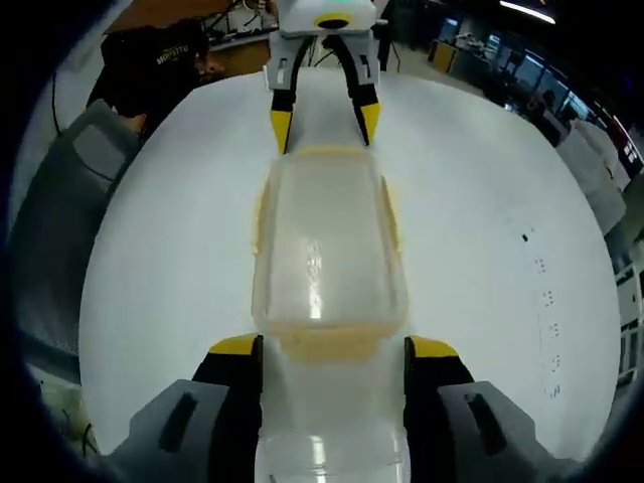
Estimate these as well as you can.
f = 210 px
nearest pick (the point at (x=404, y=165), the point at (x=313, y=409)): point at (x=313, y=409)
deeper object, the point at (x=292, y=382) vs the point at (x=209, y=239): point at (x=209, y=239)
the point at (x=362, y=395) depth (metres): 0.121
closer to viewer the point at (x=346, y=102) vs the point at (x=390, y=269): point at (x=390, y=269)
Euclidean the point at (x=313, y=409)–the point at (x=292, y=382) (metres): 0.025
